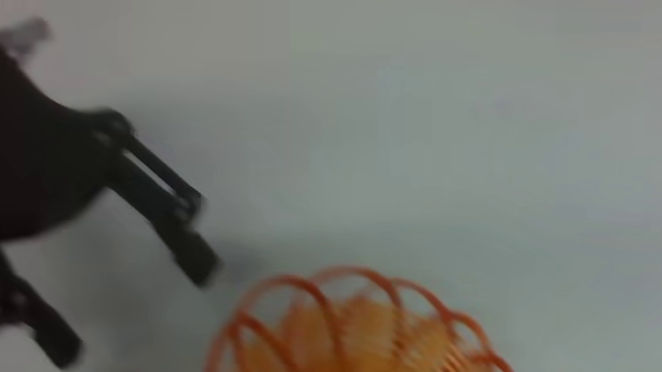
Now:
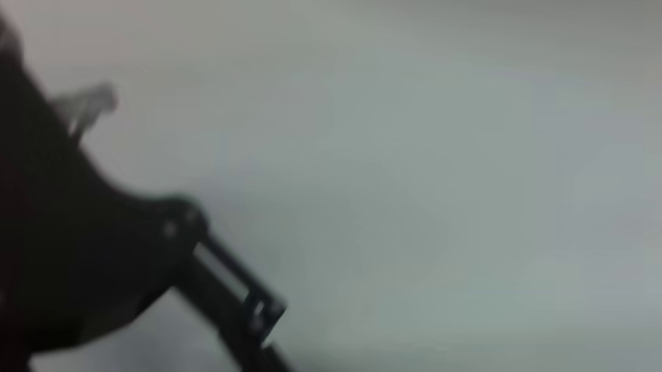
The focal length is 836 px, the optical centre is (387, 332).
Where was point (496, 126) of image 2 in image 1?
[404, 30]
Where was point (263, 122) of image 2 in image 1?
[192, 34]
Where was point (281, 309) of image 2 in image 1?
[202, 193]
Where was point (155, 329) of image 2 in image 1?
[105, 222]
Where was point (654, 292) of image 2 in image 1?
[532, 173]
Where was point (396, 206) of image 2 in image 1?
[313, 107]
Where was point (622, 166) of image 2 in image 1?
[514, 63]
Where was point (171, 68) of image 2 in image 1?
out of view
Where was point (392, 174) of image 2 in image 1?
[310, 78]
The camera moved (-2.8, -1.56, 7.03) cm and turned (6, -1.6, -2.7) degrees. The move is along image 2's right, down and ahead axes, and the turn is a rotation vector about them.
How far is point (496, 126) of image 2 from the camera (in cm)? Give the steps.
In image 1: (404, 30)
Lens distortion: small
With the camera's turn undone = (404, 30) rotated by (-6, 1.6, 2.7) degrees = (438, 127)
Shift in x = 438 - 496 = -58 px
Pixels from centre = 438 - 387 = 51 px
Depth = (focal length × move right - pixels from centre × move ahead) / shift = (836 × (-2.8) - 51 × 7.03) / (-58) = (-2340.8 - 358.53) / (-58) = -2699.33 / (-58) = 46.5 cm
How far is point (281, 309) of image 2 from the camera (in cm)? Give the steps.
In image 1: (202, 193)
Lens distortion: small
With the camera's turn undone = (202, 193) rotated by (-6, 1.6, 2.7) degrees = (233, 274)
Shift in x = 233 - 281 = -48 px
Pixels from centre = 233 - 387 = -154 px
Depth = (focal length × move right - pixels from centre × move ahead) / shift = (836 × (-2.8) - (-154) × 7.03) / (-48) = (-2340.8 - (-1082.62)) / (-48) = -1258.18 / (-48) = 26.2 cm
